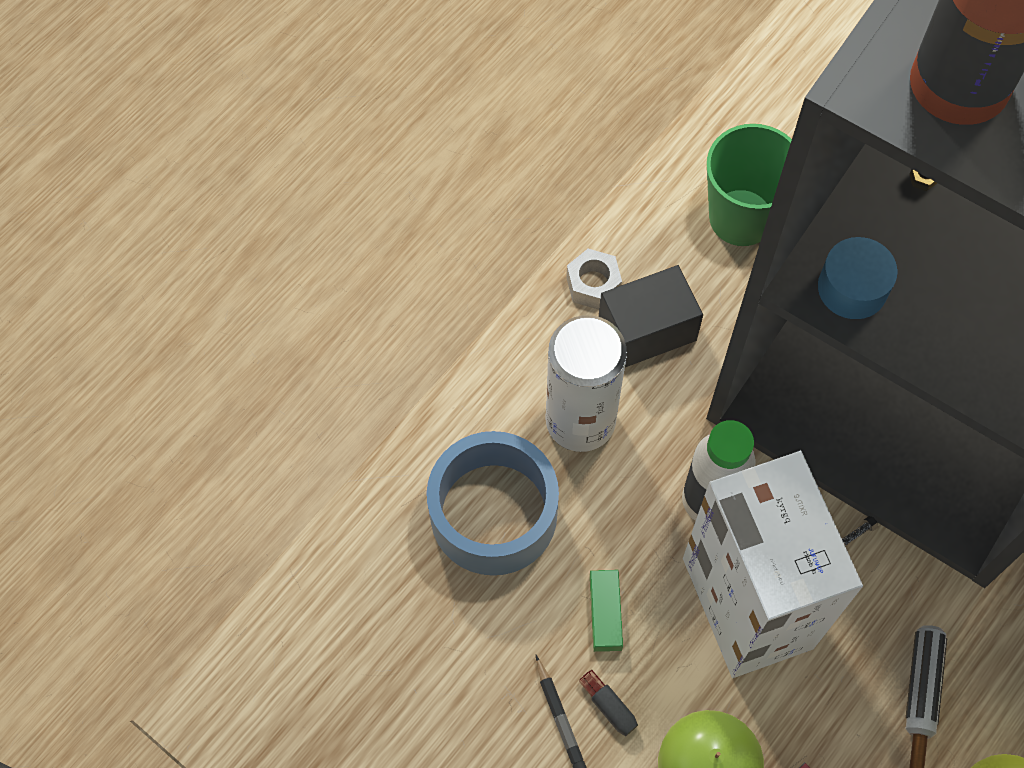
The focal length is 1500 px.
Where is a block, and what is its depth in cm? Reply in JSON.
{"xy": [606, 610], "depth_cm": 106.2}
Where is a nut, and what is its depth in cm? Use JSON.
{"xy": [592, 265], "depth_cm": 117.5}
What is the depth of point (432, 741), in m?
1.043
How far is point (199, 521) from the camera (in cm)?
196.0
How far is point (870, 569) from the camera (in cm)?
108.9
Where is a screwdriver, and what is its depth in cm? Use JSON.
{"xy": [925, 689], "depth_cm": 103.3}
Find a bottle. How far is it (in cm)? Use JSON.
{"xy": [717, 461], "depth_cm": 100.3}
